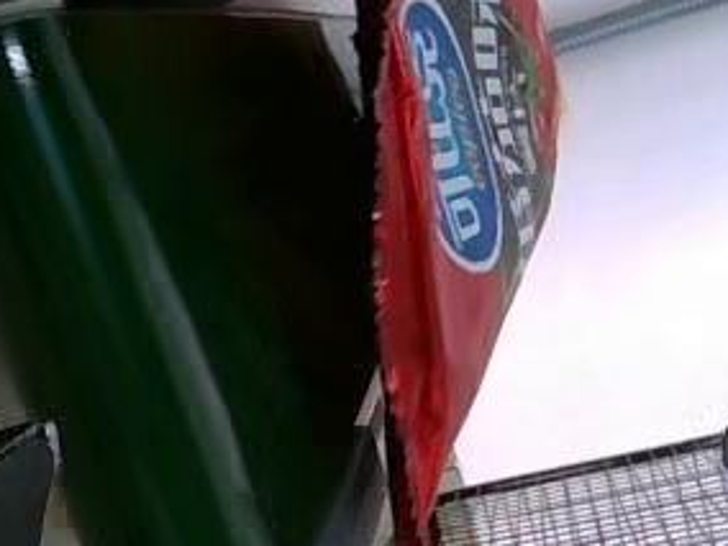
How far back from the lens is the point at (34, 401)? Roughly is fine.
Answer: 121 mm
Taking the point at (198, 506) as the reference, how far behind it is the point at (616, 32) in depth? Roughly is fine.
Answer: 708 mm
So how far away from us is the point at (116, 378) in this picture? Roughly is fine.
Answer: 120 mm
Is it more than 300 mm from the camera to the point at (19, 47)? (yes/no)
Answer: no
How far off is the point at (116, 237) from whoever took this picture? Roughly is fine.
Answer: 120 mm
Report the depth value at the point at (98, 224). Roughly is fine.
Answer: 119 mm
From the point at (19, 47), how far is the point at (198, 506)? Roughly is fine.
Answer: 59 mm
